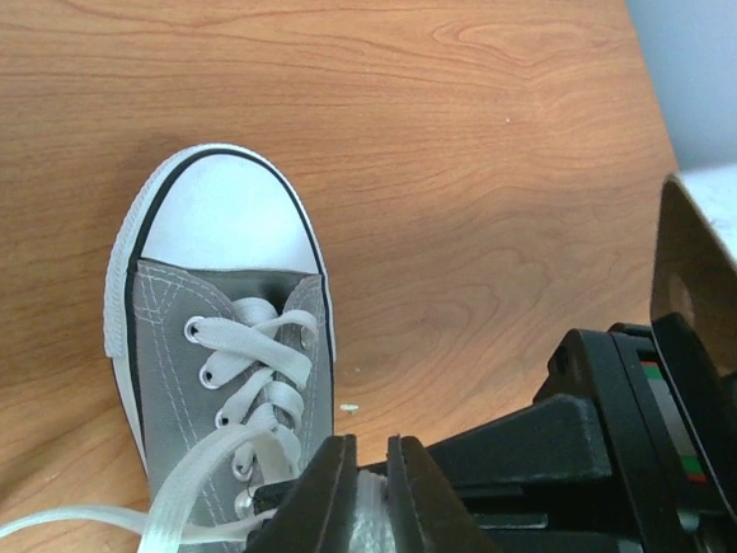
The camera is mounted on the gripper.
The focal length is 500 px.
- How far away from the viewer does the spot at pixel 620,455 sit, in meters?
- 0.100 m
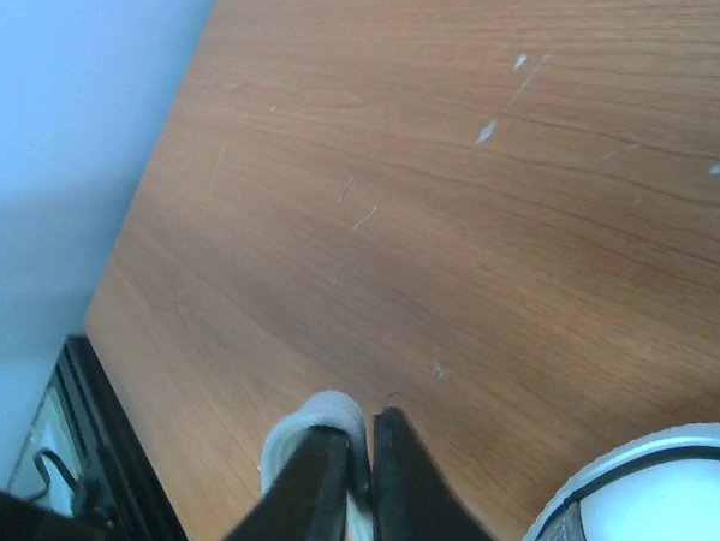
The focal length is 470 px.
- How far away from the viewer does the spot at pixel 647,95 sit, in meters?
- 0.191 m
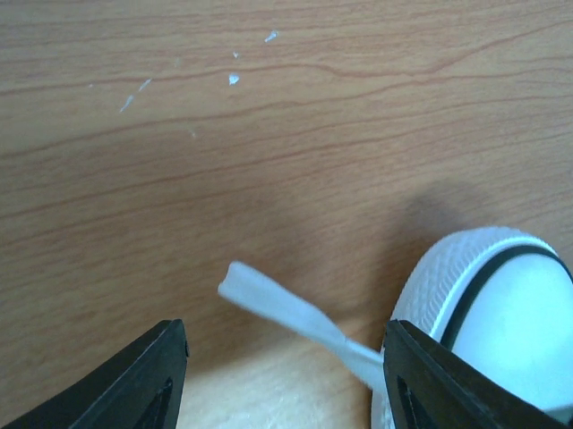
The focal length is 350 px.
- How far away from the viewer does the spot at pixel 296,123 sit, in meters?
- 0.136 m
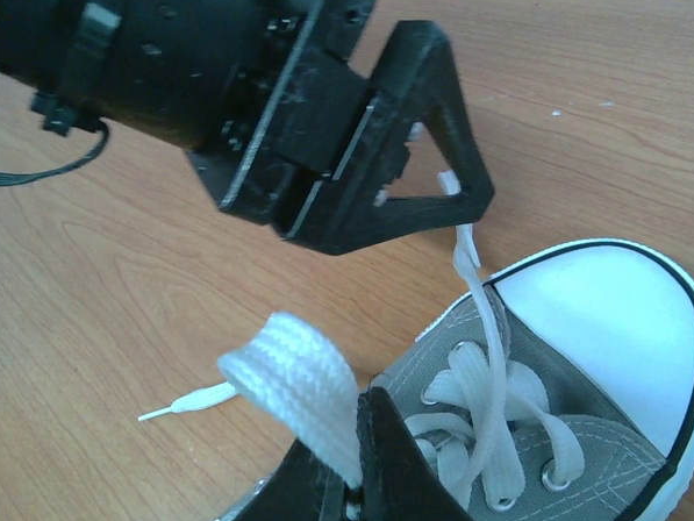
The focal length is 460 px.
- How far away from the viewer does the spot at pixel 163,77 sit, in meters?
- 0.110 m
